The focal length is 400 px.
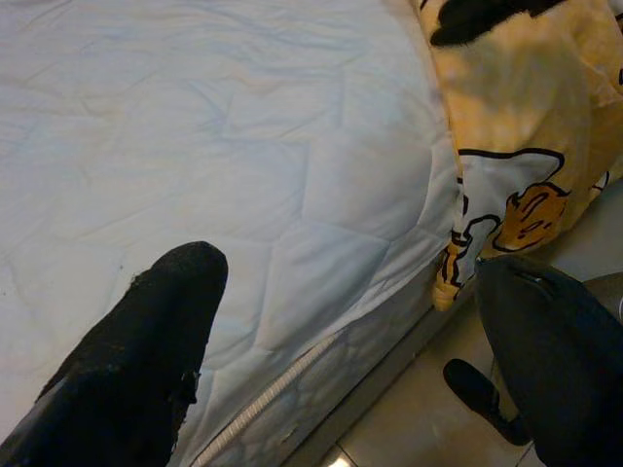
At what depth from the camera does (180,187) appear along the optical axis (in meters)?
0.362

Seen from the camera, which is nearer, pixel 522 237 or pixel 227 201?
pixel 227 201

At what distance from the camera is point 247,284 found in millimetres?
320

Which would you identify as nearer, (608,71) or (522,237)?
(608,71)

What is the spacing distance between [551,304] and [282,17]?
0.505 m

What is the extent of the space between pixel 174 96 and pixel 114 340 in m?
0.425

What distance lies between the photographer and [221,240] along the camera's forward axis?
13.10 inches

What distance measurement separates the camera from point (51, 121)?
439mm

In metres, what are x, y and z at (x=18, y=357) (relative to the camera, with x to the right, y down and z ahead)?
(-0.220, 0.088, 0.293)

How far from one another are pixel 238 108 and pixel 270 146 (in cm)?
6.8

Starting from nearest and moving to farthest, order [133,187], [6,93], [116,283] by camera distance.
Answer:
[116,283] < [133,187] < [6,93]

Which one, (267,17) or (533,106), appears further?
(267,17)

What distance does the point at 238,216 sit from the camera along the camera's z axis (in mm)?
342

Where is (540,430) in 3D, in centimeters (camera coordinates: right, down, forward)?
(4.3, 3.7, 7.5)

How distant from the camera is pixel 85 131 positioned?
422mm

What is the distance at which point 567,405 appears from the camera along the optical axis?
0.070 meters

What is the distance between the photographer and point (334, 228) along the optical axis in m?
0.344

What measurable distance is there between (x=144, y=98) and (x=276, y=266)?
26.2 centimetres

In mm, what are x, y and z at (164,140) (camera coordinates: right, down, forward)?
(-151, -98, 397)

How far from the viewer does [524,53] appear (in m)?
0.399

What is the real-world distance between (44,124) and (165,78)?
0.143 m

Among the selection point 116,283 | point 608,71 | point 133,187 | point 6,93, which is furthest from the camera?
point 6,93

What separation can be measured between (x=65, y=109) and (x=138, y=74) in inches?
3.56
